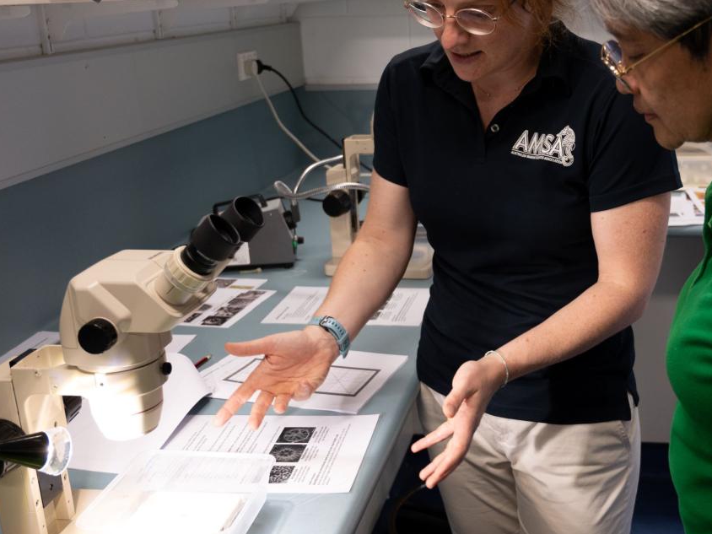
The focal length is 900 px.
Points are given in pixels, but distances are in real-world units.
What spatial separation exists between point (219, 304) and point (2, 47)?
698 millimetres

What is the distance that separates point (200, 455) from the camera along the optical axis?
4.77 ft

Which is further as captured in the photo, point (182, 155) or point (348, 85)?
point (348, 85)

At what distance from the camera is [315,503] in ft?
4.31

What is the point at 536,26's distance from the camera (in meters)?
1.40

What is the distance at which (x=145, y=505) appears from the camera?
1.30 meters

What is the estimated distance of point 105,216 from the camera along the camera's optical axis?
2150 millimetres

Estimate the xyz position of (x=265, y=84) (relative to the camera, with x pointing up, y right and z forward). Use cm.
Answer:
(61, -29, 308)

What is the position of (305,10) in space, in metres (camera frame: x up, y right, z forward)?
(0.95, -0.18, 3.39)

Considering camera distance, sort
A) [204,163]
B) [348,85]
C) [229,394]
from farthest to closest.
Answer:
[348,85] → [204,163] → [229,394]

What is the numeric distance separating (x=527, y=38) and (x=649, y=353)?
162cm

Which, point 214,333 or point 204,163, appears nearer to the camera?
point 214,333

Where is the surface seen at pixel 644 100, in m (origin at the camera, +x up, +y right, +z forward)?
(0.18, 0.31, 0.95)

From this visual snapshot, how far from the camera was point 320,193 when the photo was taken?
2.68m

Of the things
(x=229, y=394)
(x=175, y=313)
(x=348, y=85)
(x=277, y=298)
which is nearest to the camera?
(x=175, y=313)

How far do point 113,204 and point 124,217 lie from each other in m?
0.06

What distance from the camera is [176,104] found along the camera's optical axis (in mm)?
2475

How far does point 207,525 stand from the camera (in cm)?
121

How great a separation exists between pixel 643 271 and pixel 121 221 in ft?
4.30

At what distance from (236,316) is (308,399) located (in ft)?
1.64

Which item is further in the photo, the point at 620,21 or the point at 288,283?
the point at 288,283

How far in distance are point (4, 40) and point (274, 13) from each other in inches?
59.6

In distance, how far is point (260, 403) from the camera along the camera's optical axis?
144 cm
